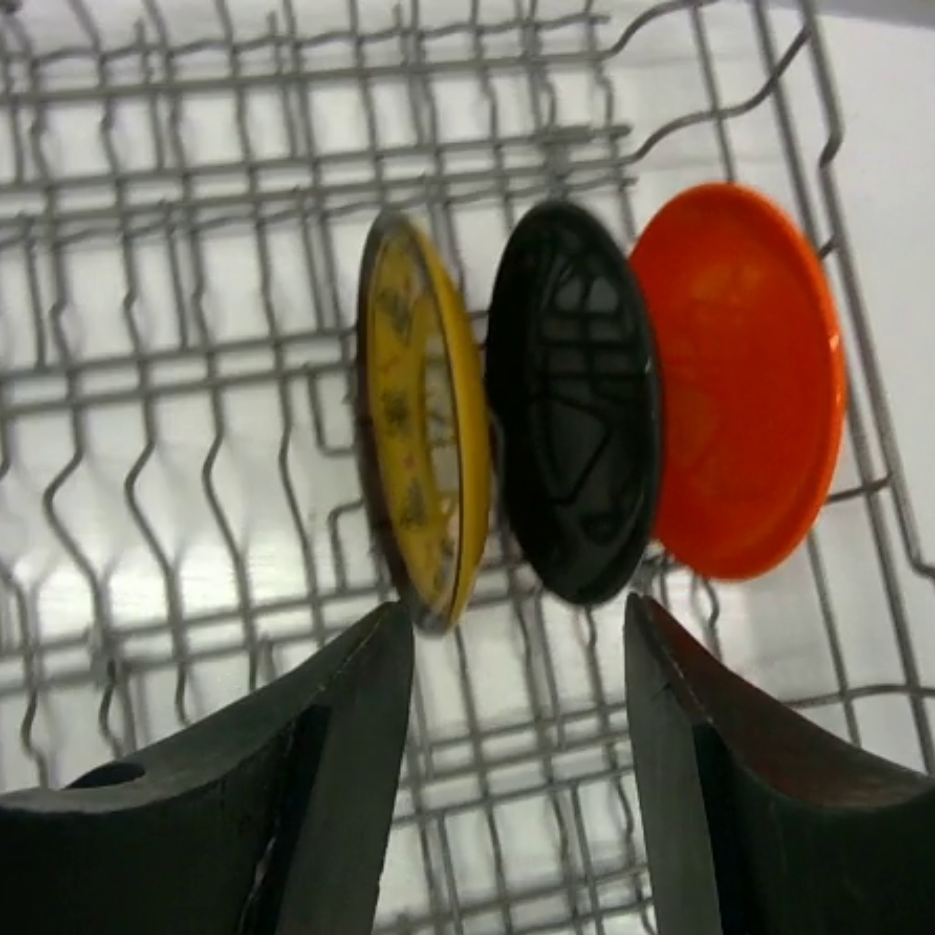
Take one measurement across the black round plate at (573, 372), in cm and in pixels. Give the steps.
Actual span ≈ 14.2 cm
Edges: (545, 204), (605, 598)
Span in pixels = sqrt((605 - 545)^2 + (598 - 204)^2) = 399 px
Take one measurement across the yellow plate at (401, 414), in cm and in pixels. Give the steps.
Actual span ≈ 13.8 cm
Edges: (410, 223), (433, 630)
Span in pixels = sqrt((433 - 410)^2 + (630 - 223)^2) = 408 px
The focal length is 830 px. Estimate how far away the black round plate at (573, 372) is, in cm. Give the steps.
Depth = focal length * actual span / span in pixels = 830 * 14.2 / 399 = 29.5 cm
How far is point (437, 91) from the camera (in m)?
0.40
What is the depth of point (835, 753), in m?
0.08
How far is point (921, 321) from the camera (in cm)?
42.5
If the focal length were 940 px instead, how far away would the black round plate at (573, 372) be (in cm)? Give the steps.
Depth = focal length * actual span / span in pixels = 940 * 14.2 / 399 = 33.5 cm
